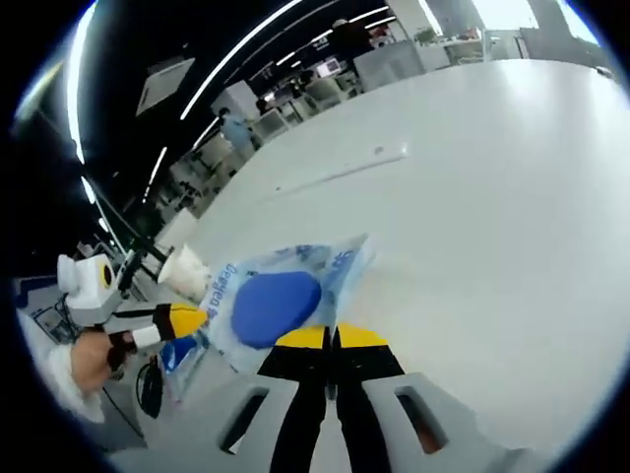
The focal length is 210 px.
Q: How far apart are the spot at (269, 131) and the spot at (452, 348) in real space, point to point?
A: Approximately 307.2 cm.
Q: Tell which is farther away: the spot at (406, 327) or the spot at (301, 241).
A: The spot at (301, 241) lies farther out.
Q: Could you tell me how far apart the spot at (301, 241) and the spot at (349, 223) really are?
A: The distance is about 5.9 cm.
Q: In this picture, how far from the camera is the spot at (269, 131)?
A: 263.4 cm from the camera.
Q: Give me the direct distance from the spot at (406, 327) to the spot at (290, 322).
A: Roughly 7.9 cm.
Q: What's the z-distance of the spot at (290, 322) from the camera?
A: I'd estimate 13.8 cm.
Q: camera to the spot at (349, 223) distance pls
A: Its depth is about 20.4 cm.
